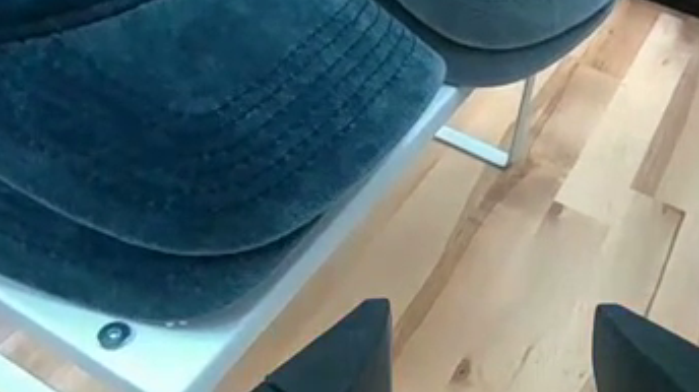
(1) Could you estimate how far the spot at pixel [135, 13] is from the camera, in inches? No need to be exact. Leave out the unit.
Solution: 7
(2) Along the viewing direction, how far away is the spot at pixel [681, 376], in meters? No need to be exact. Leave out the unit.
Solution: 0.07
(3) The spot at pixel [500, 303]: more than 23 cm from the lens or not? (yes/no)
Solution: Yes.
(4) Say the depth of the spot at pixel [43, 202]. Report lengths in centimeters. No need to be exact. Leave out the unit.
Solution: 19
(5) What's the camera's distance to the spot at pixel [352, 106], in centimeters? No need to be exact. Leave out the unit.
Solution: 20
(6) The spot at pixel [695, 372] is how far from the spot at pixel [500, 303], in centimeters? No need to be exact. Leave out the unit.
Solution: 33
